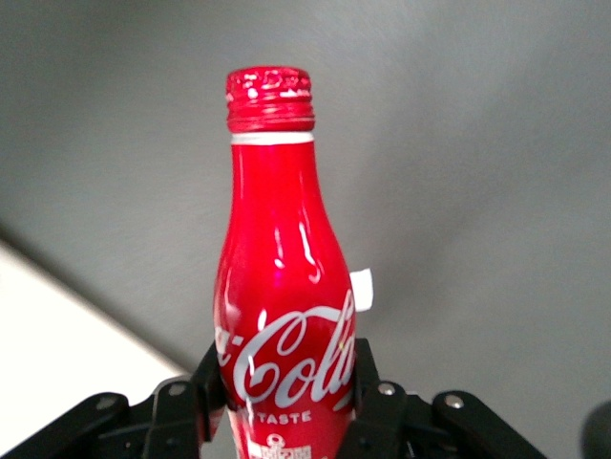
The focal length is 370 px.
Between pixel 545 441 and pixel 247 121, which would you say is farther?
pixel 545 441

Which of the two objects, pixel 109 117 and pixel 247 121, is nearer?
pixel 247 121

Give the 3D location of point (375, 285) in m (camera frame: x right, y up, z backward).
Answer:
(0.049, -0.042, -0.277)

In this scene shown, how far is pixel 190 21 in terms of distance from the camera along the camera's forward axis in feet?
0.798

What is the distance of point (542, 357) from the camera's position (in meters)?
0.286

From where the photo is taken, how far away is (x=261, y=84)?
10.6 cm

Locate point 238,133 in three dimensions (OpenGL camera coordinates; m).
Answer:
(-0.022, 0.030, -0.114)

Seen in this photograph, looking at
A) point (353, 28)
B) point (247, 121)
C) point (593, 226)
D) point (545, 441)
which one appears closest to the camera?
point (247, 121)

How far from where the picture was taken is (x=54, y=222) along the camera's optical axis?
275 millimetres

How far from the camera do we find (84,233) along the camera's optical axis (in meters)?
0.276

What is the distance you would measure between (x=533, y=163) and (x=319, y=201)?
0.682ft

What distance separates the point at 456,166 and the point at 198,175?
184mm

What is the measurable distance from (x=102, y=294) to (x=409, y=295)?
0.777ft

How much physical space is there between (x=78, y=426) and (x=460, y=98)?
0.865 feet

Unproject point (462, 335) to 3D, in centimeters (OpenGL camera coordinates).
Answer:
(11.8, -8.2, -28.4)

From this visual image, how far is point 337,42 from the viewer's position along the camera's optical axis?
0.798ft

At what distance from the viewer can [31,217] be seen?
27.4cm

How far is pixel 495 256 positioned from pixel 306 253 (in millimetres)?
209

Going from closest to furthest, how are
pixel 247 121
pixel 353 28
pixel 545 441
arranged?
pixel 247 121
pixel 353 28
pixel 545 441

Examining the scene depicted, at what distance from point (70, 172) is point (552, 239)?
0.356 m

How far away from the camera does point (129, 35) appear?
0.808 ft

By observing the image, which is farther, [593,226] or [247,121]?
[593,226]

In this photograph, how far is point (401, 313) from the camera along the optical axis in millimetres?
281
